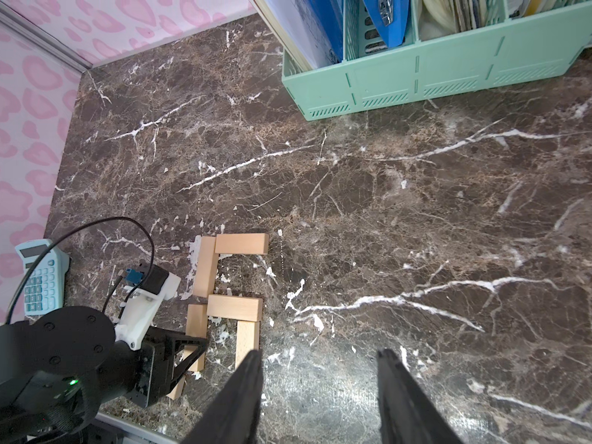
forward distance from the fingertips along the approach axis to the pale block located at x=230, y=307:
0.22 m
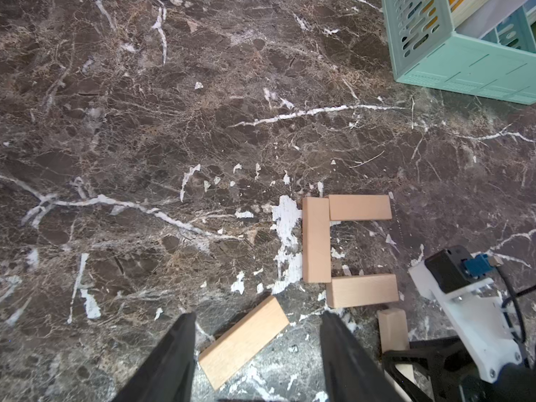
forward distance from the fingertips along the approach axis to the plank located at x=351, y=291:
0.13 m
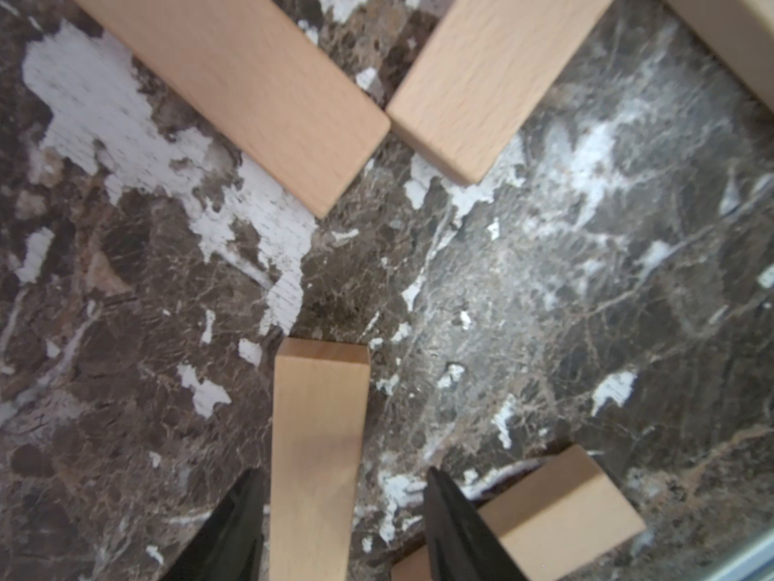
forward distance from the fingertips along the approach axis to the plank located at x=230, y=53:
0.03 m
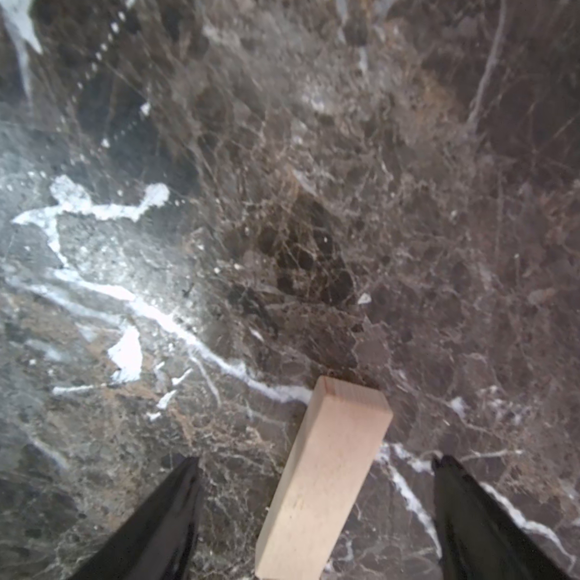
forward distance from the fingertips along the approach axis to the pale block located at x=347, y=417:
0.03 m
